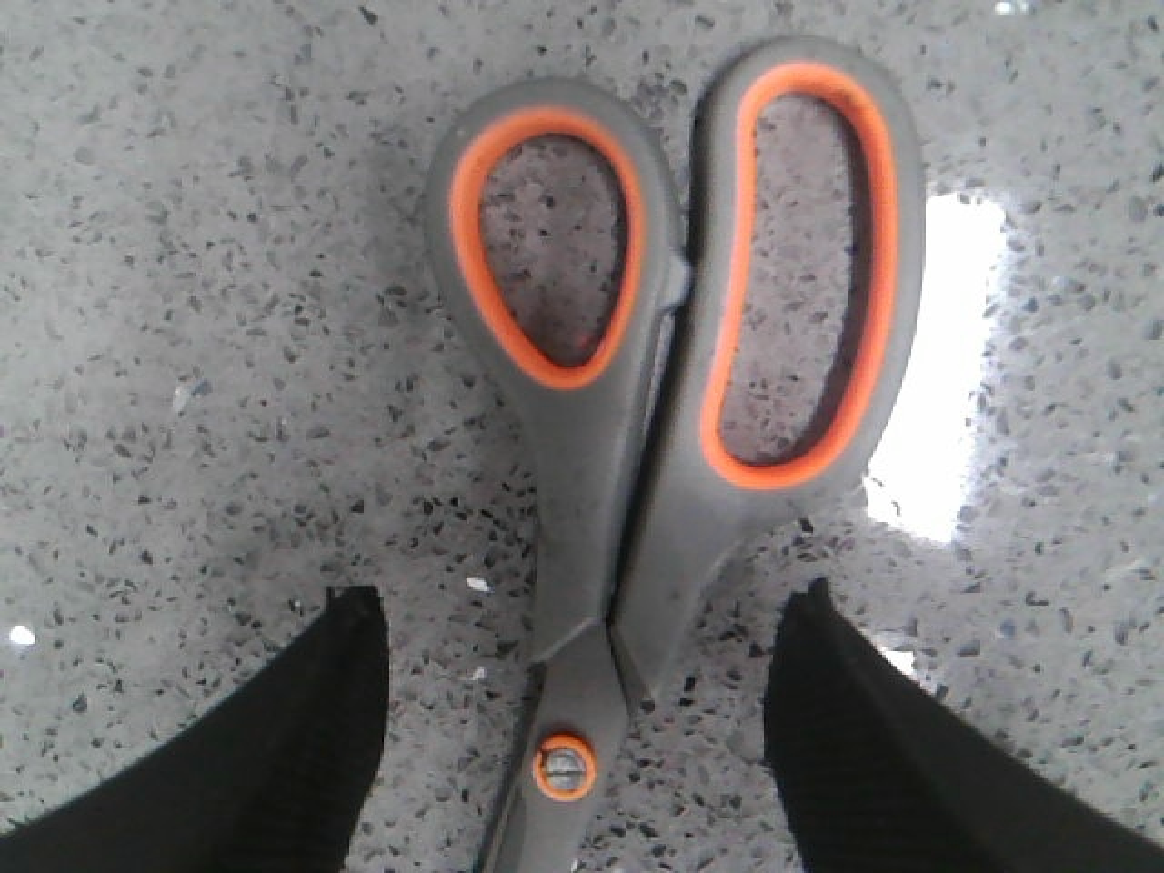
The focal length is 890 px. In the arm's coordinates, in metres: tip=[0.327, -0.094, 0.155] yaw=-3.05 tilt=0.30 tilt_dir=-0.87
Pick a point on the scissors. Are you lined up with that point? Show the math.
Scissors: pixel (648, 501)
Where the gripper would land: (607, 585)
Offset right in the image ≈ 0.005 m
Offset up in the image ≈ 0.015 m
Image right, in the arm's axes = (cos(yaw), sin(yaw)) = (cos(-3.05), sin(-3.05)) = (-0.996, -0.091)
Image up, in the arm's axes = (-sin(yaw), cos(yaw)) = (0.091, -0.996)
Move = offset right × image right + offset up × image up = 0.005 × (-0.996, -0.091) + 0.015 × (0.091, -0.996) = (-0.004, -0.015) m
New position = tip + move = (0.327, -0.094) + (-0.004, -0.015) = (0.323, -0.109) m
Length of the move = √((-0.004)² + (-0.015)²) = 0.016 m
Lined up (within 0.02 m)? 0.016 < 0.02, so yes
